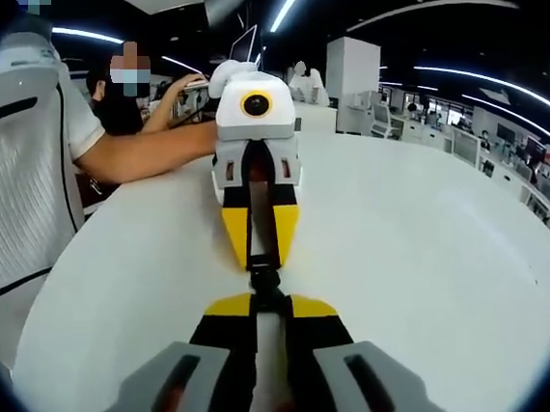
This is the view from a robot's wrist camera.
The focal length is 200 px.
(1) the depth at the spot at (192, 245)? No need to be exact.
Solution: Around 17 centimetres
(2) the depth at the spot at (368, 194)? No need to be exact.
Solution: Around 27 centimetres
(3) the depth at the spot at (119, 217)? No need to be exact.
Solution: Around 20 centimetres
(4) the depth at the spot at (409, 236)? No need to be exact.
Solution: Around 19 centimetres
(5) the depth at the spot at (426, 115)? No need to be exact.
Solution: Around 333 centimetres
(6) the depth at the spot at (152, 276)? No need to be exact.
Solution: Around 14 centimetres
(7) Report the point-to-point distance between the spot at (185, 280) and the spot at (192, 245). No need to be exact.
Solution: Around 4 centimetres
